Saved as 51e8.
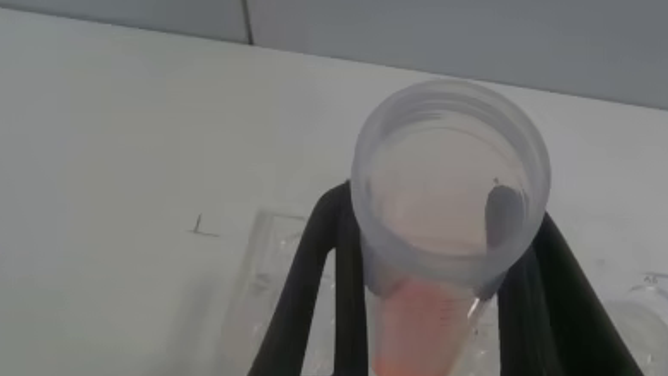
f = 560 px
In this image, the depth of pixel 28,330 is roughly 29.3 centimetres.
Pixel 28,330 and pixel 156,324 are 6.4 centimetres apart.
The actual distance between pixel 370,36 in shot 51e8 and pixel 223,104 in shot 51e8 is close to 10.9 centimetres.
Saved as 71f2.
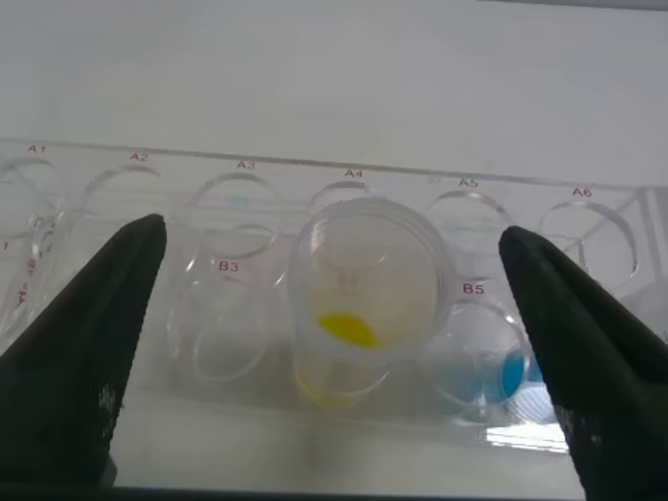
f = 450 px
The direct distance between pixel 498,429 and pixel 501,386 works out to 2.2 centimetres.
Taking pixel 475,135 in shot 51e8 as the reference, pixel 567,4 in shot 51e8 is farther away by 22.7 centimetres.
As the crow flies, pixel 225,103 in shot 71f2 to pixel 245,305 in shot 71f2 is 12.2 centimetres.
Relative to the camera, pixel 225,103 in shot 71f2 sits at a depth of 24.9 centimetres.
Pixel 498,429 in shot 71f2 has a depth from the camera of 18.9 centimetres.
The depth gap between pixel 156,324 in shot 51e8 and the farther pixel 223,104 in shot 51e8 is 9.0 centimetres.
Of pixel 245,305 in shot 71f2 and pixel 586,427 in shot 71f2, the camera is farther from pixel 245,305 in shot 71f2.
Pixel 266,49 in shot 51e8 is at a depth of 41.2 centimetres.
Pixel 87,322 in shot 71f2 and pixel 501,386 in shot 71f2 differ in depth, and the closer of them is pixel 87,322 in shot 71f2.
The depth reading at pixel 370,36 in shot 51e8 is 38.5 centimetres.
